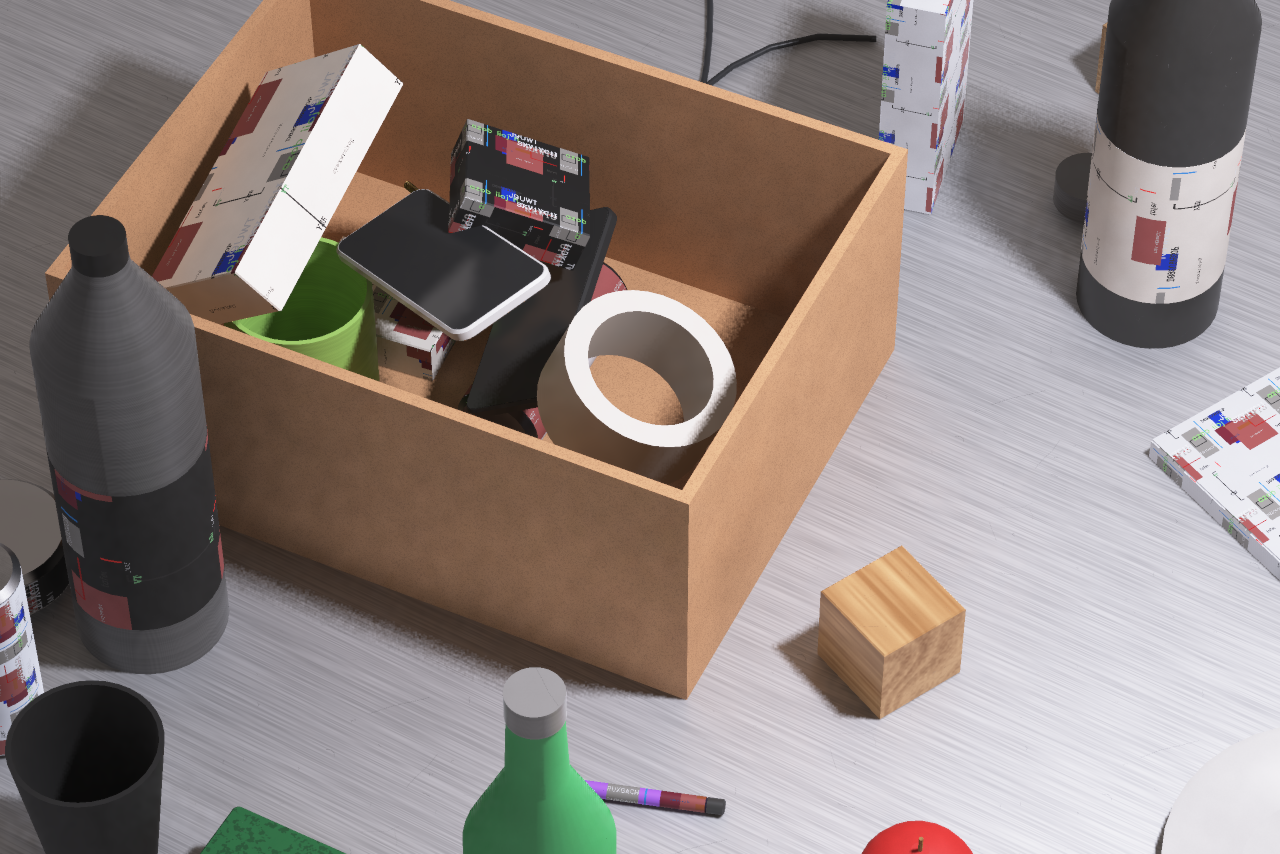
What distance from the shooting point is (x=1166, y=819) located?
219.3 cm

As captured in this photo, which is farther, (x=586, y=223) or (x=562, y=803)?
(x=586, y=223)

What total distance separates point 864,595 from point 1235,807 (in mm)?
236

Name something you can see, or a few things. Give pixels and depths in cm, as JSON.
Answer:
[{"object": "pen", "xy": [658, 798], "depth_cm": 219.3}, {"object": "phone", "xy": [442, 266], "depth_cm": 228.4}]

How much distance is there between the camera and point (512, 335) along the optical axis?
2.334m

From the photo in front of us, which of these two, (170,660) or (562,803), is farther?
(170,660)

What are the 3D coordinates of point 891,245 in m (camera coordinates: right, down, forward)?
(0.148, -0.107, 2.340)

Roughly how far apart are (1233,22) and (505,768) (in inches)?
25.96

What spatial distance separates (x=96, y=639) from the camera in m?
2.254

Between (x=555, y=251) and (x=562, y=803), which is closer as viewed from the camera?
(x=562, y=803)

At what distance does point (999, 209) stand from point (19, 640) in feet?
2.328

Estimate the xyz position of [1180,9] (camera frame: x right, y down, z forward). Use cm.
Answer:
(30.5, -23.6, 224.4)

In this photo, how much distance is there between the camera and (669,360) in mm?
2298

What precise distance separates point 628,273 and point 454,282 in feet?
0.732

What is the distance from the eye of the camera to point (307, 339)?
2411 millimetres

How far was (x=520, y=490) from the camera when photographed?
218.1cm

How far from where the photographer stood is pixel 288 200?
2.255m

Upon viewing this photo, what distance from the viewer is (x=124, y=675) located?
7.420ft
